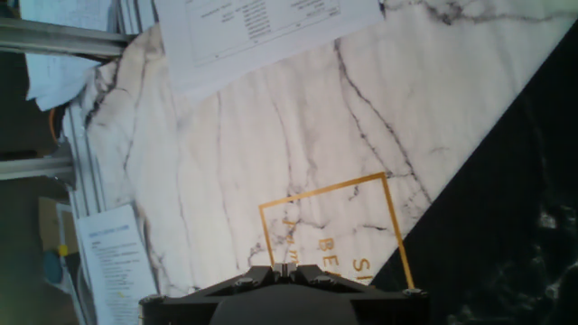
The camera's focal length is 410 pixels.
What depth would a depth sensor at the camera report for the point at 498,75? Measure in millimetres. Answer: 334 mm
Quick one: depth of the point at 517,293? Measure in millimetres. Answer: 340 mm
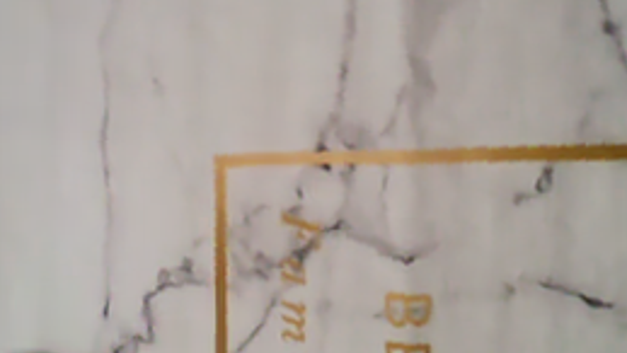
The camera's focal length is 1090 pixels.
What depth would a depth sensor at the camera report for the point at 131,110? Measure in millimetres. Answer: 437 mm
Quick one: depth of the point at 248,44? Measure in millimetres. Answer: 410 mm
